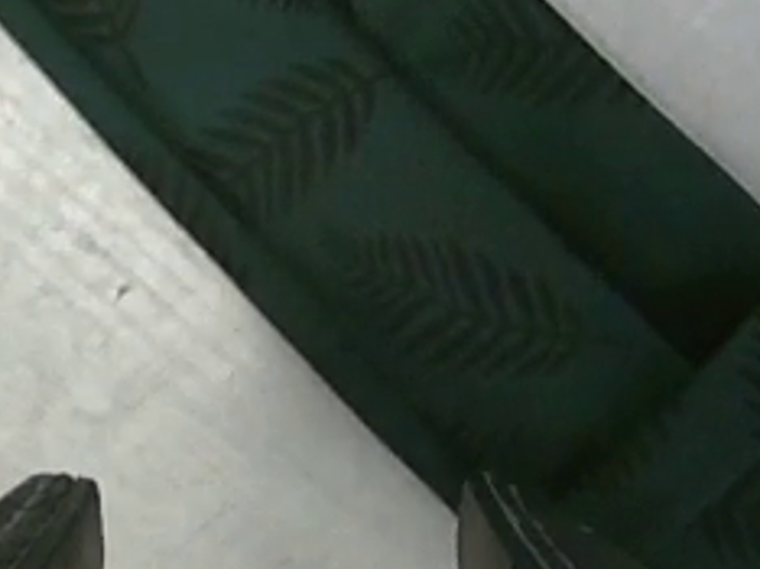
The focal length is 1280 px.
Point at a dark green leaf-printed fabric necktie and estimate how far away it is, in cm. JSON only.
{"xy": [514, 264], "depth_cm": 18.0}
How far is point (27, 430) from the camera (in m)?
0.21
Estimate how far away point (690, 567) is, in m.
0.18
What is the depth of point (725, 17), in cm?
17.5
